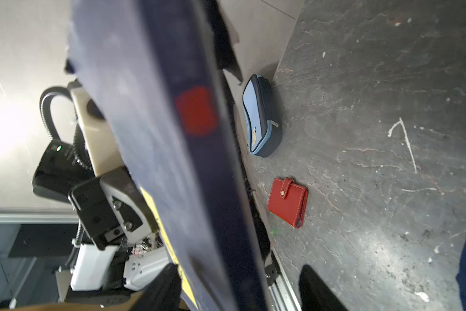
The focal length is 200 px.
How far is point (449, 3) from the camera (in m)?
0.227
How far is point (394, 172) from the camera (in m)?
0.257
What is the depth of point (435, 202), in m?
0.217
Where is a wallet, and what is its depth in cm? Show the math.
Location: (288, 201)
Edges: (284, 220), (293, 179)
Size in the image = √((293 − 284)² + (220 − 179)²) = 42 px
Physical size ≈ 8.4 cm
Depth = focal length × physical size / size in the image = 200 × 8.4 / 42 = 40.0 cm
